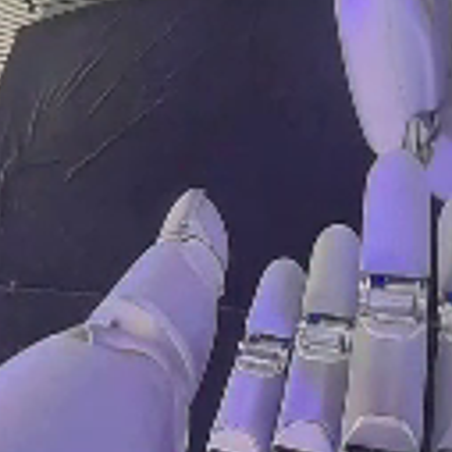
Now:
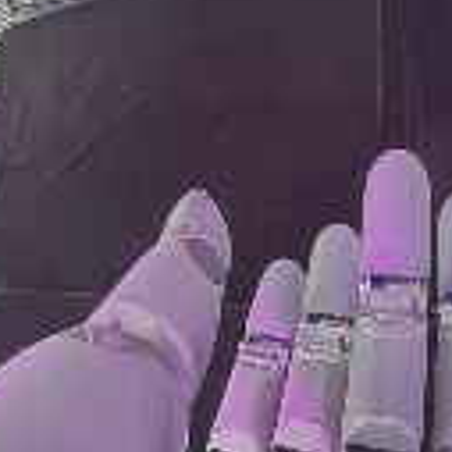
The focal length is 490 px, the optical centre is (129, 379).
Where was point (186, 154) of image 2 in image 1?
[201, 160]
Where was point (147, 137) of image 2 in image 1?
[163, 140]
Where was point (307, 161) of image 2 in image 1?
[321, 172]
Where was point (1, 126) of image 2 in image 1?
[17, 123]
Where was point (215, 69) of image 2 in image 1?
[231, 75]
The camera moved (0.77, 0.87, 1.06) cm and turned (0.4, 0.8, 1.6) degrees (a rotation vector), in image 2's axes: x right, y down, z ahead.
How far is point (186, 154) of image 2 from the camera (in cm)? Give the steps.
Match in image 1: (201, 160)
Lens distortion: too large to triangulate
Depth by eye ~ 89.6 cm
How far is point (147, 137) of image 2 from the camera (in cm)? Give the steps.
Match in image 1: (163, 140)
Lens distortion: too large to triangulate
Depth by eye ~ 94.7 cm
